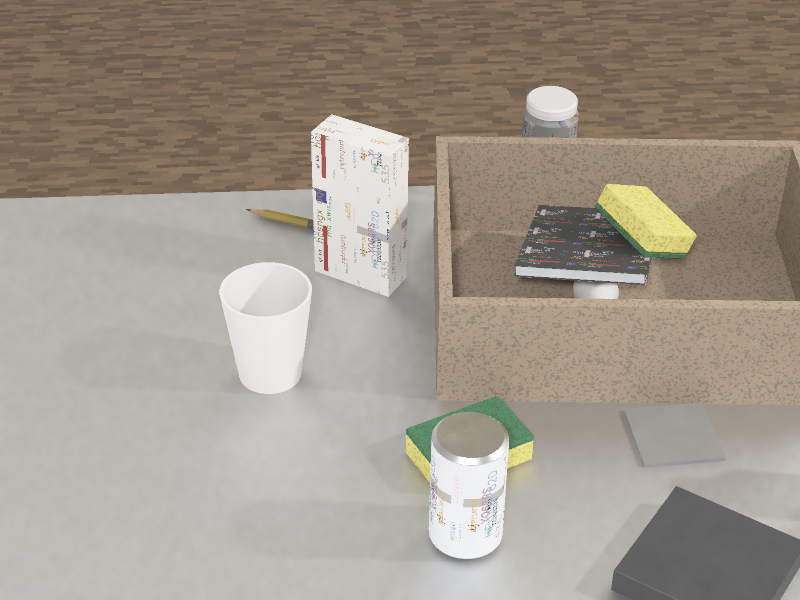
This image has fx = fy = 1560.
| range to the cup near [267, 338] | 1.49 m |
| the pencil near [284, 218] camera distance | 1.77 m |
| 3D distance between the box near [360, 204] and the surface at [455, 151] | 0.15 m |
